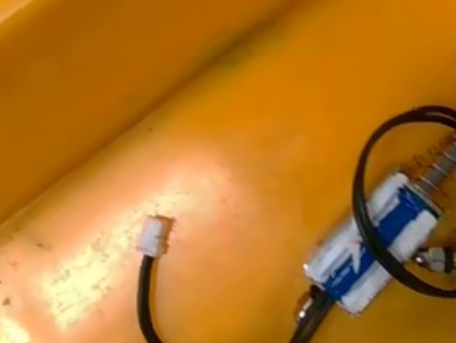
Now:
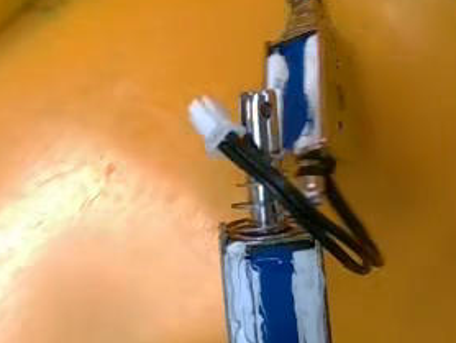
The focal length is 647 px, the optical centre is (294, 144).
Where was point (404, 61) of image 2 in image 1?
out of view
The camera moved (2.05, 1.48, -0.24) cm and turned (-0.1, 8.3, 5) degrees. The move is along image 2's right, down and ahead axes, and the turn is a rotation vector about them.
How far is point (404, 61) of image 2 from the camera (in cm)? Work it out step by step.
In image 1: out of view, so can't triangulate
Depth by eye ≈ 16.0 cm
